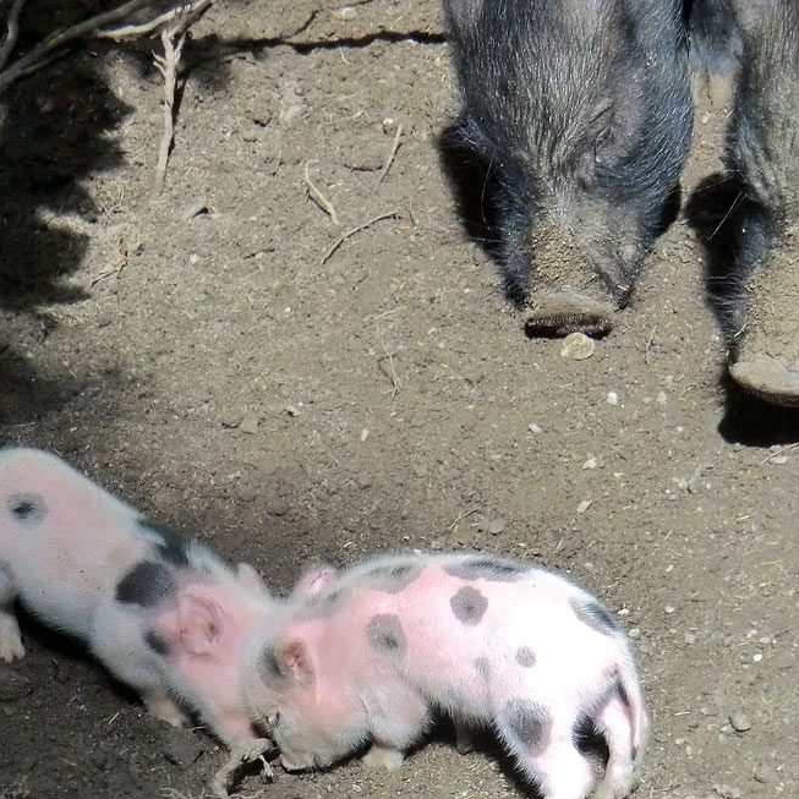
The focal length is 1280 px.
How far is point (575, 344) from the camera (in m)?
4.21
